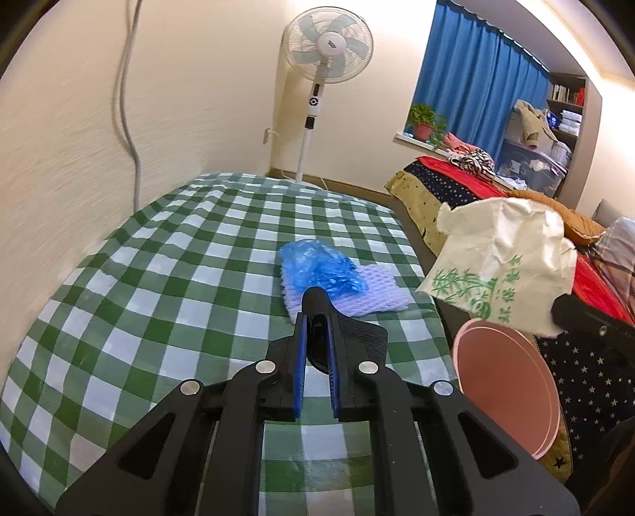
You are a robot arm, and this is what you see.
the camera and the surface at <293, 446> more than 200 mm apart? Answer in JSON. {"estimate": false}
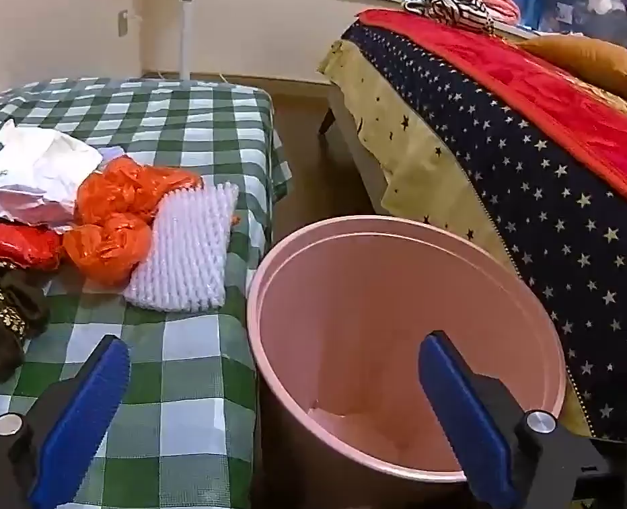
the camera and the surface at <304, 284> more than 200 mm apart? Answer in JSON. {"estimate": true}
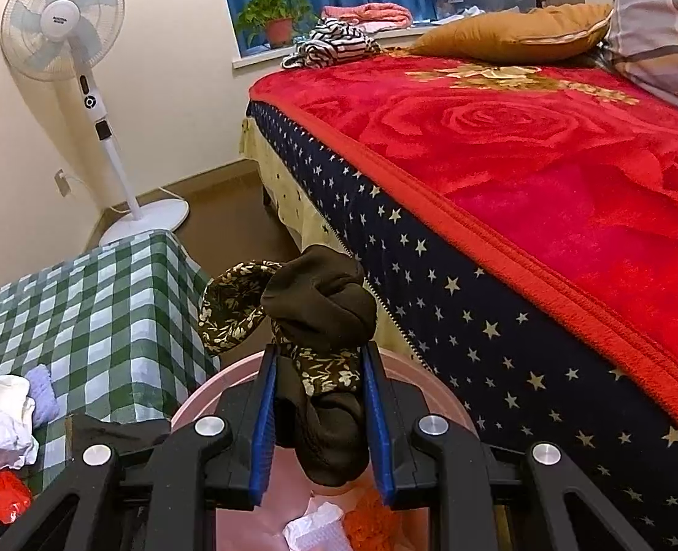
the camera and the surface at <428, 319> more than 400 mm apart? Answer in JSON. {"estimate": false}
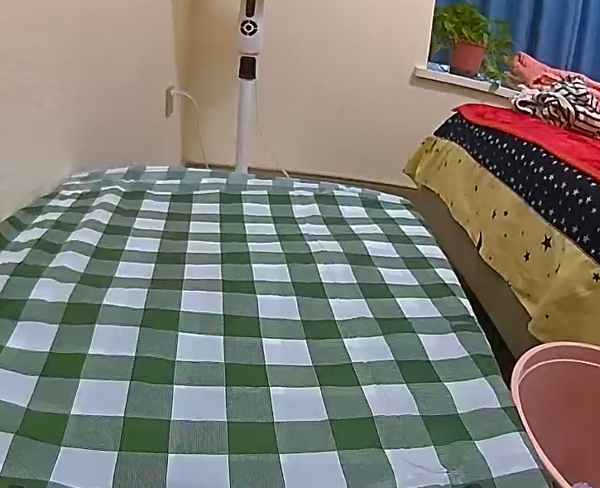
the camera and the surface at <458, 486> more than 200 mm apart? Answer in JSON. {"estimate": true}
